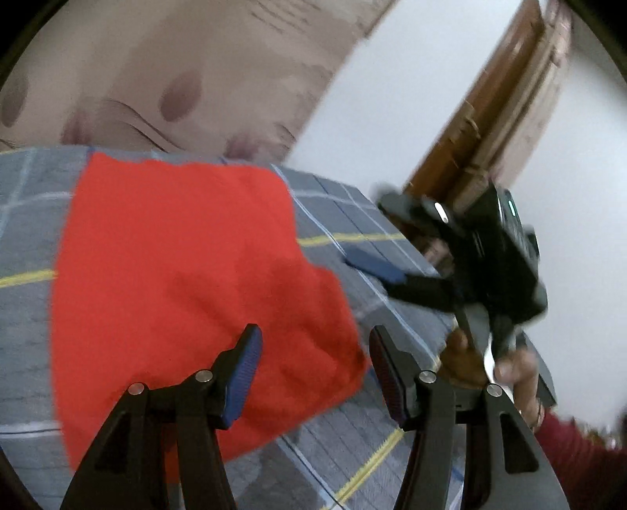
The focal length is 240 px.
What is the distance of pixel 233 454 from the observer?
86mm

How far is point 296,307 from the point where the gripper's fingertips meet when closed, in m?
0.031

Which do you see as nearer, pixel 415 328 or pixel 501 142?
pixel 415 328

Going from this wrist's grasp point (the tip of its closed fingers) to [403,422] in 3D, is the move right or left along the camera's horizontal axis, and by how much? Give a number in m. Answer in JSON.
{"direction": "right", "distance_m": 0.028}

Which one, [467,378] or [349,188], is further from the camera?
[349,188]

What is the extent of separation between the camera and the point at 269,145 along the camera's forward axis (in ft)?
1.270

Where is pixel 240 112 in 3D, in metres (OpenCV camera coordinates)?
(-0.112, -0.230, 0.300)

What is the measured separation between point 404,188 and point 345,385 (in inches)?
30.39

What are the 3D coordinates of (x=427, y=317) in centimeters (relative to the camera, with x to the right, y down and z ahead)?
(16.6, 7.7, 31.8)

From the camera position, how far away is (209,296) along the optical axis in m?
0.121

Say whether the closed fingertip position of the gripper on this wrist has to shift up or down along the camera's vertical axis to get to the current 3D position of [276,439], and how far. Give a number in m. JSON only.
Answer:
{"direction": "down", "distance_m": 0.070}

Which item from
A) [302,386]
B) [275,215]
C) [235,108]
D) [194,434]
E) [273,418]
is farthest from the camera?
[235,108]

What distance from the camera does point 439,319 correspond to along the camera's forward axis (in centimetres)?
33.0

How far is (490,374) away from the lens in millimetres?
121

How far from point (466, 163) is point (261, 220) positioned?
3.681 feet

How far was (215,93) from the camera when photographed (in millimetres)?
248

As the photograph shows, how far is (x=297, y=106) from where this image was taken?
1.136 ft

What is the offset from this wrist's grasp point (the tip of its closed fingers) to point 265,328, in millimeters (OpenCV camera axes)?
(-29, 4, 8)

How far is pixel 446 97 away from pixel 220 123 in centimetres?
65.1

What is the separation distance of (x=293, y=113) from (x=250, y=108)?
0.081 m

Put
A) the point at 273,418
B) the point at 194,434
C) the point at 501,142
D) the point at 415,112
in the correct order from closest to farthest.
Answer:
the point at 194,434 → the point at 273,418 → the point at 415,112 → the point at 501,142

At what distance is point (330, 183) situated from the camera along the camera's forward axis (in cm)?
51.2

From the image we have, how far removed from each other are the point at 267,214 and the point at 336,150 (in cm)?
36.3

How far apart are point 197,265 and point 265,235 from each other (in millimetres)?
64

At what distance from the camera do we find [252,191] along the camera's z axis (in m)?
0.209

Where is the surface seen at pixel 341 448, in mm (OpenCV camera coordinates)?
(18, 123, 126)
